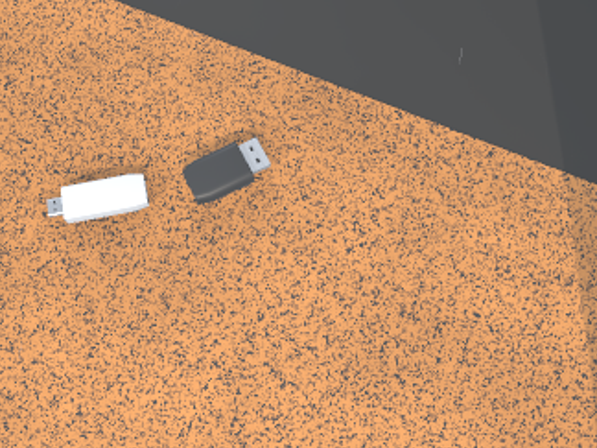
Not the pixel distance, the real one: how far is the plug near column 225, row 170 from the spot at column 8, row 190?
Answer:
0.097 m
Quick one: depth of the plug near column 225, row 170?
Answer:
0.374 m
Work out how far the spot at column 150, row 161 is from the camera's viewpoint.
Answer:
0.386 m
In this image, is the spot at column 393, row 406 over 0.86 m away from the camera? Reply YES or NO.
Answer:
NO
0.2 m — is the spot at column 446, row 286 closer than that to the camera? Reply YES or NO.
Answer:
NO
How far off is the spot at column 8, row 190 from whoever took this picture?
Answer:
0.381 m
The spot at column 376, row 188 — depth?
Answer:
0.382 m
